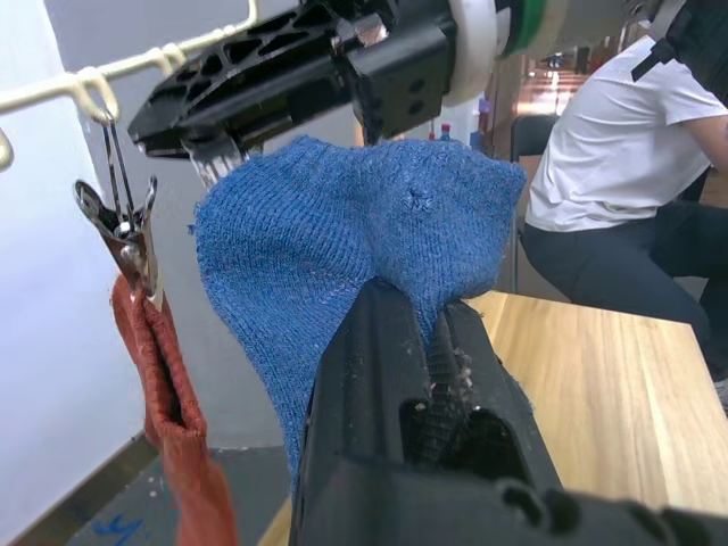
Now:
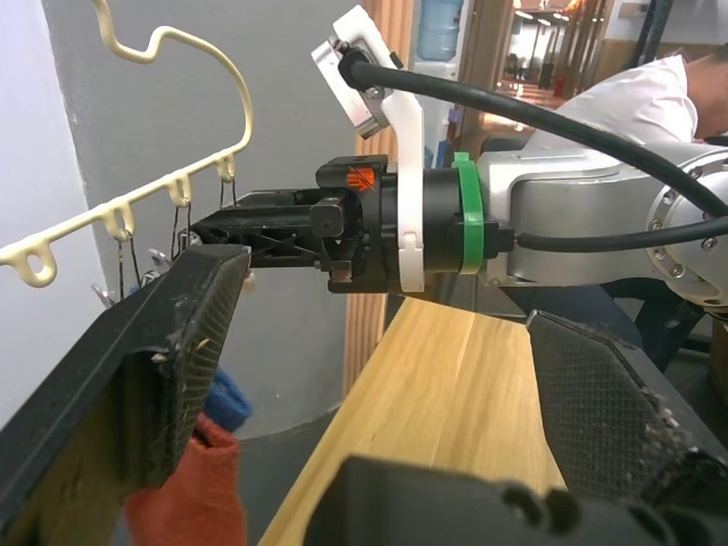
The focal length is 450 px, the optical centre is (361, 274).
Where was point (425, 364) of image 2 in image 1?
hidden
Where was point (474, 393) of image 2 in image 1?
hidden
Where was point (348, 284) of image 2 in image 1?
moved
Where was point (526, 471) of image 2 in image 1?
[564, 469]
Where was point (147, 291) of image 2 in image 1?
on the gripper
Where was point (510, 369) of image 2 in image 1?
[544, 355]
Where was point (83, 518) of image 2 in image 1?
on the gripper
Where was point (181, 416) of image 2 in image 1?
on the gripper
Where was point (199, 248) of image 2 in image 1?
on the gripper
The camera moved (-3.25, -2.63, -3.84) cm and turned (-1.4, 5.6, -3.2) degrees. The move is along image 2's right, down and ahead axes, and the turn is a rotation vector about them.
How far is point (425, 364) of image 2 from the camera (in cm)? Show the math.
In image 1: hidden, so can't triangulate
Estimated depth ≈ 50.7 cm
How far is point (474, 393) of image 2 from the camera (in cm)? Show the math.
In image 1: hidden, so can't triangulate
Estimated depth ≈ 46.0 cm
